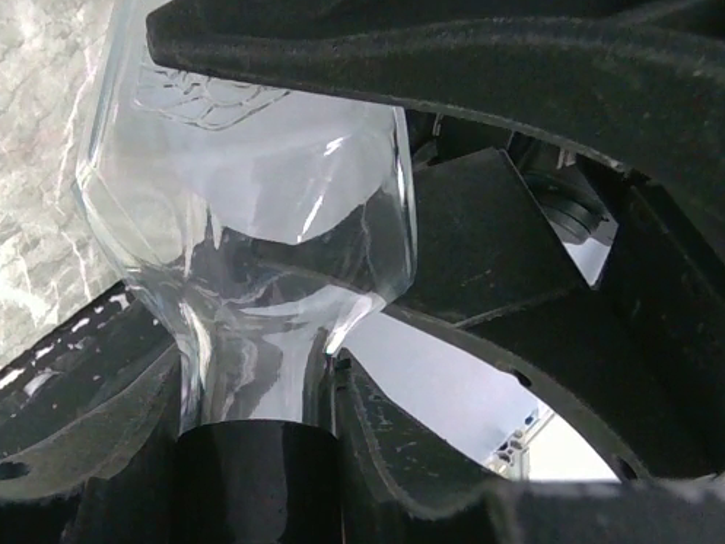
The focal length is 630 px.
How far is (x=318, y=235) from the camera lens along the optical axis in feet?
0.384

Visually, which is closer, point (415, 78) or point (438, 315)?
point (415, 78)

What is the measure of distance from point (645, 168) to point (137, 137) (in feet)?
0.269

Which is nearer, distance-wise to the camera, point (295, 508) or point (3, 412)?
point (295, 508)

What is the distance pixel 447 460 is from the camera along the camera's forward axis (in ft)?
0.271

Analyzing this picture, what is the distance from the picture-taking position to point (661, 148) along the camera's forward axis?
0.081m

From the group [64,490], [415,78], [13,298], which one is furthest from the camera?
[13,298]

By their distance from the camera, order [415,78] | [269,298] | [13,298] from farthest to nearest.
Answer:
[13,298] → [269,298] → [415,78]

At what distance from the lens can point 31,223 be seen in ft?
0.833

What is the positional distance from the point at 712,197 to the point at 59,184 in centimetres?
24.7

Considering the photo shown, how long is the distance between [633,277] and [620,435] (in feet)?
0.115

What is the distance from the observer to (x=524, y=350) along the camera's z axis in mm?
155

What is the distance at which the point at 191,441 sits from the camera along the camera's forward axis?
0.332 ft

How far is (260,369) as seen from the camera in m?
0.112

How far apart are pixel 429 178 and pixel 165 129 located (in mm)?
89

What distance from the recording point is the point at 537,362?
15.3 cm

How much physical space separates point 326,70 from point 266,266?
0.036m

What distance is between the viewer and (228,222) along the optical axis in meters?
0.112

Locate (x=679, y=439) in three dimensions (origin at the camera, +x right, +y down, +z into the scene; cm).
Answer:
(6.9, 3.7, 14.5)

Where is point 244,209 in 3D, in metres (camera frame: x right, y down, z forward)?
(-0.021, -0.011, 0.113)

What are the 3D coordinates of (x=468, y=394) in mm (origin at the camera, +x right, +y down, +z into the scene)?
(103, 120, 630)

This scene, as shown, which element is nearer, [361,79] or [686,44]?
[686,44]

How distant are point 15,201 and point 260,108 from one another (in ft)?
0.597
